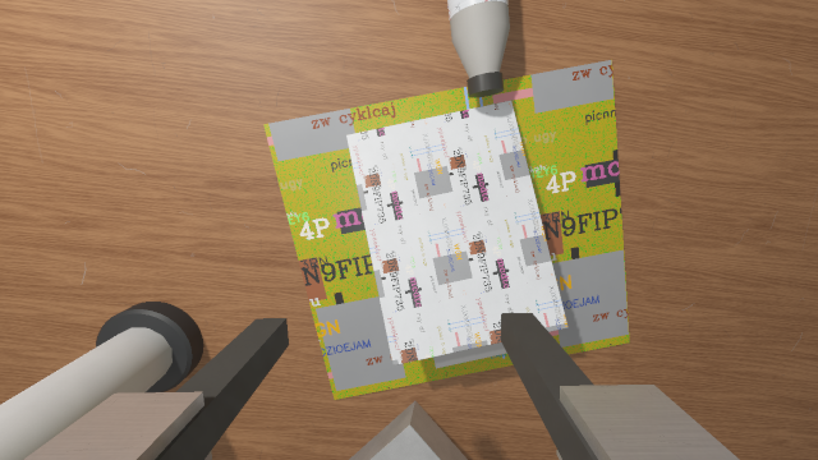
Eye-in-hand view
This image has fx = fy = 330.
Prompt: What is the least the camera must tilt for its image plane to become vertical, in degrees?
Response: 79 degrees

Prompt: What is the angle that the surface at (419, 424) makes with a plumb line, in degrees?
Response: 1 degree

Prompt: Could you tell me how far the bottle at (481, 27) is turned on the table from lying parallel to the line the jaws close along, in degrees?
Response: 83 degrees

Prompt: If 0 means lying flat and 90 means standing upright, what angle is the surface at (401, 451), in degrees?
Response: 15 degrees

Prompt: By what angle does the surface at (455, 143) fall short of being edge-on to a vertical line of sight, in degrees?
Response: 74 degrees

